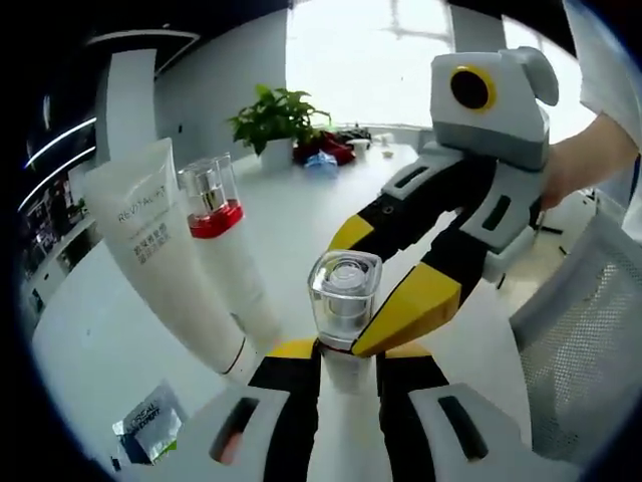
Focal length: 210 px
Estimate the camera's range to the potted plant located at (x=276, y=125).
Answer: 611mm from the camera.
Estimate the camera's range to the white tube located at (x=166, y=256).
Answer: 79mm from the camera.
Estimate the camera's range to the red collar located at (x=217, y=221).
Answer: 119mm from the camera.
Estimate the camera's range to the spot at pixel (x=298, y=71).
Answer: 1595mm from the camera.
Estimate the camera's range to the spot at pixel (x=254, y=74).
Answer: 1603mm from the camera.
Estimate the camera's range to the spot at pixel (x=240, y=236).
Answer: 135mm from the camera.
